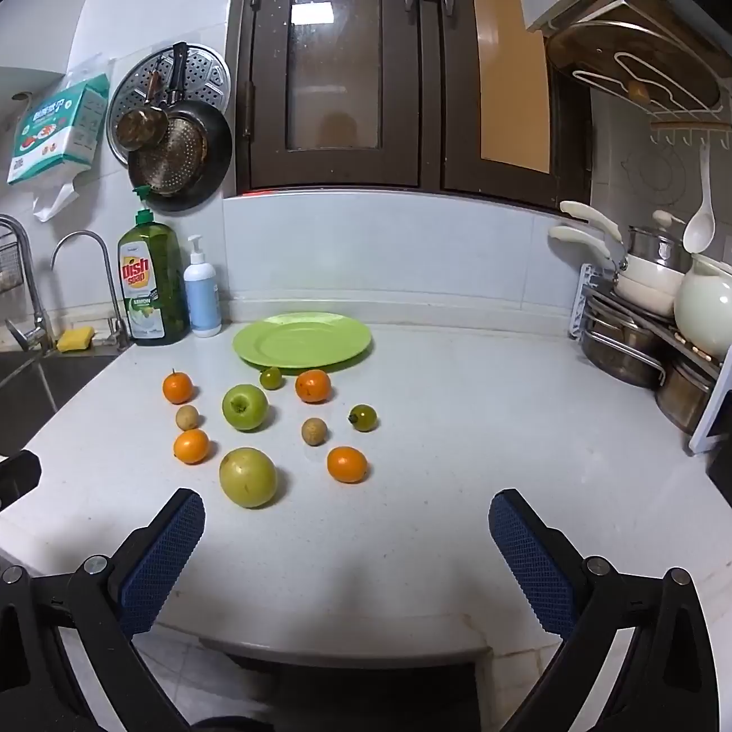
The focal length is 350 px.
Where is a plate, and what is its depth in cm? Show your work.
Position in the image: (293, 339)
Edge pixels: (233, 340), (370, 340)
Size in the image = 370 - 233 = 137 px
Physical size: about 21.9 cm
Depth = focal length * physical size / size in the image = 350 * 21.9 / 137 = 55.9 cm
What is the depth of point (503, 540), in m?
0.094
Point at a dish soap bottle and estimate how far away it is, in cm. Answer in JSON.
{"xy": [149, 258], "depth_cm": 48.8}
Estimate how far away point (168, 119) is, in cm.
41.9
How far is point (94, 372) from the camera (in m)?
0.602
